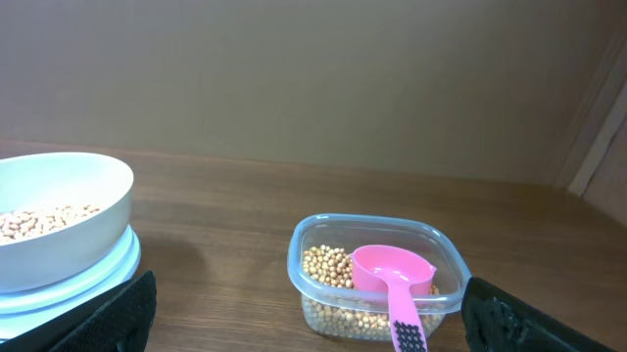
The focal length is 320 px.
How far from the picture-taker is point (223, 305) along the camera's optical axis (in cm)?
31.2

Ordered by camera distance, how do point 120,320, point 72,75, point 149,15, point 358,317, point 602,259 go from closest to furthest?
1. point 120,320
2. point 358,317
3. point 602,259
4. point 149,15
5. point 72,75

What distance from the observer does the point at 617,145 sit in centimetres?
57.9

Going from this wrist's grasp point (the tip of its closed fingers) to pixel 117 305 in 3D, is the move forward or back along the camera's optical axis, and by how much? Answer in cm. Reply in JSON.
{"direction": "back", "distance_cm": 1.9}

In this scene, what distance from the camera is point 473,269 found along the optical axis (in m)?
0.396

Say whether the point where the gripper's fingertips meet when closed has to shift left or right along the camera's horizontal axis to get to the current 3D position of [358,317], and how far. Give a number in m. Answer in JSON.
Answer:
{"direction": "right", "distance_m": 0.041}

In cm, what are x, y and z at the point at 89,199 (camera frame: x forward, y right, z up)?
(35.6, -25.0, -2.8)

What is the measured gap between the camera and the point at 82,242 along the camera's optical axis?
257 mm

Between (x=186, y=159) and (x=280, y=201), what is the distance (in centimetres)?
22.9

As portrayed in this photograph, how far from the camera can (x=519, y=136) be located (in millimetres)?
616

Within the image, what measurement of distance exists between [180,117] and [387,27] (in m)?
0.407

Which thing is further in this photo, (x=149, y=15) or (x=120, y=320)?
(x=149, y=15)

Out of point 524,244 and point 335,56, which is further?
point 335,56

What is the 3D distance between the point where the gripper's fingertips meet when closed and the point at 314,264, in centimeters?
23.0

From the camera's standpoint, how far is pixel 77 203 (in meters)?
0.350

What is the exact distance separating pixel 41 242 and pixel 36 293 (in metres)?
0.058

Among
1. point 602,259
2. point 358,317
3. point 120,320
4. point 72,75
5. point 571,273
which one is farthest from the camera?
point 72,75

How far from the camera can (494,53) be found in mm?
552

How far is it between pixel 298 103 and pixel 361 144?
147mm

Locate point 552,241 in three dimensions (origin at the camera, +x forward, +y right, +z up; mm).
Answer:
(470, 362, -98)

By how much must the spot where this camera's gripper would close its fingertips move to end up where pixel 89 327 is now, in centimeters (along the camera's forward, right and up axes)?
(-2.8, -4.7, 0.3)

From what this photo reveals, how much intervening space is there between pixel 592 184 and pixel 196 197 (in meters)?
0.737

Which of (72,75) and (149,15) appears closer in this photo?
(149,15)

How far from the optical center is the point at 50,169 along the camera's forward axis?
343mm

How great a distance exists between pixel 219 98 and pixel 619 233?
71.1cm

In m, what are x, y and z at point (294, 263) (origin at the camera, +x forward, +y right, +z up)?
(0.272, -0.013, -0.075)

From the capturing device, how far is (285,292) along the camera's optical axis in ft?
1.099
